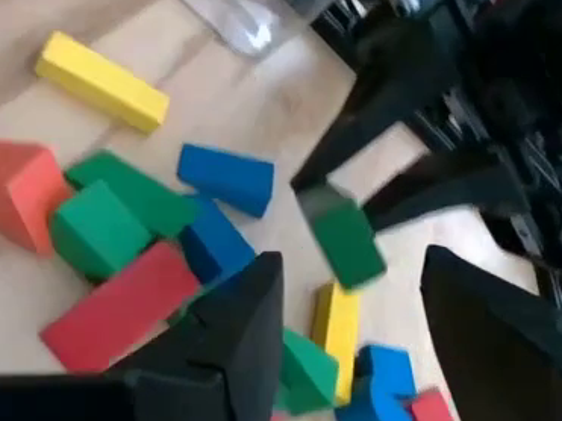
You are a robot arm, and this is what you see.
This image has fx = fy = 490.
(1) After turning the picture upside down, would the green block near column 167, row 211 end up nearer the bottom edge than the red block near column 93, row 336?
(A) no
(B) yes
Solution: B
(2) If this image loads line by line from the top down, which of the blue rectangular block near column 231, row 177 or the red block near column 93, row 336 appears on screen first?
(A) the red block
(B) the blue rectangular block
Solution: B
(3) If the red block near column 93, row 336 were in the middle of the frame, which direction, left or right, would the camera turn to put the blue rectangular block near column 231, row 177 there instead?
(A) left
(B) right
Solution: B
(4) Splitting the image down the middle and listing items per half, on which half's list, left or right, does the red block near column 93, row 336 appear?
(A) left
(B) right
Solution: A
